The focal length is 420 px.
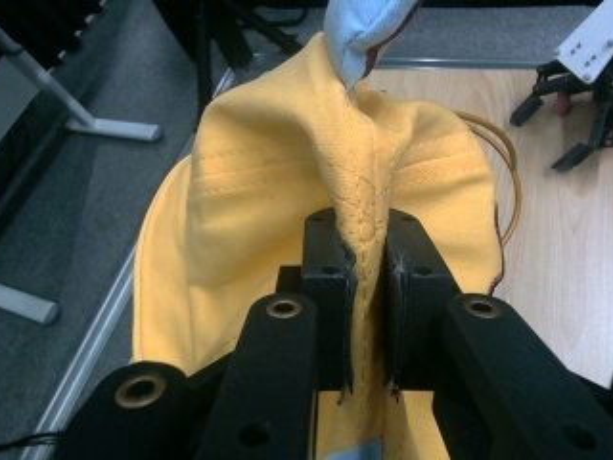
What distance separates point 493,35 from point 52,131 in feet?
6.21

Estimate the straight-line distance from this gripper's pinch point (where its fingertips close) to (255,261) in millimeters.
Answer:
54

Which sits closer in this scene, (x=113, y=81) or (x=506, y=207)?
(x=506, y=207)

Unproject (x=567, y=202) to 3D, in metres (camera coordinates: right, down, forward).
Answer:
(0.296, -0.031, 0.458)

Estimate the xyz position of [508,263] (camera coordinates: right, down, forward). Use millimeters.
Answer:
(221, 37, 445)

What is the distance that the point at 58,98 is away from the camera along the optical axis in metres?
1.67

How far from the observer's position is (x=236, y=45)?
1.66 m

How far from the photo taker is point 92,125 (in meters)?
1.77

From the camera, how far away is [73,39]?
214.5cm

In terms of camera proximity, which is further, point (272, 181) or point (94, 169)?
point (94, 169)

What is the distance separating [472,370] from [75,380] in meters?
1.47

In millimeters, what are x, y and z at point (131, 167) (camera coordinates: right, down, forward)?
(-685, -244, 1649)

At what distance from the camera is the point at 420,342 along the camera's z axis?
0.08 metres

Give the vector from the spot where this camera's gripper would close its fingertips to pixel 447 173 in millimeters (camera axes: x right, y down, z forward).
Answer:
(35, -27, 27)

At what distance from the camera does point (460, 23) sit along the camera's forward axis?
1.53 m

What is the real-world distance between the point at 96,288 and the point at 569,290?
139.8 centimetres

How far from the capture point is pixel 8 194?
5.853 feet

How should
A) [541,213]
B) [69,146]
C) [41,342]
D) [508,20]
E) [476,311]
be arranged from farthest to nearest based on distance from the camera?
[69,146] → [508,20] → [41,342] → [541,213] → [476,311]

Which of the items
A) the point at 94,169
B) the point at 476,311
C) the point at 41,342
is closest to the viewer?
the point at 476,311

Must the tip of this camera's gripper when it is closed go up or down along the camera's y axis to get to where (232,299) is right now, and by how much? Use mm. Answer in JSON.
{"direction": "down", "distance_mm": 20}

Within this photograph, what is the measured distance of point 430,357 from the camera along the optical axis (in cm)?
8.0

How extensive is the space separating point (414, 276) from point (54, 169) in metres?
2.03

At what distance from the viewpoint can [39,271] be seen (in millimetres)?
1521

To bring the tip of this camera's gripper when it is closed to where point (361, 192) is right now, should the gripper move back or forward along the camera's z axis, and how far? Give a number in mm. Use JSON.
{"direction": "back", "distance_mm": 22}

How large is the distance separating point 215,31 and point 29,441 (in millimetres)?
1480

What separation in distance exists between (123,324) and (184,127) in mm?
796
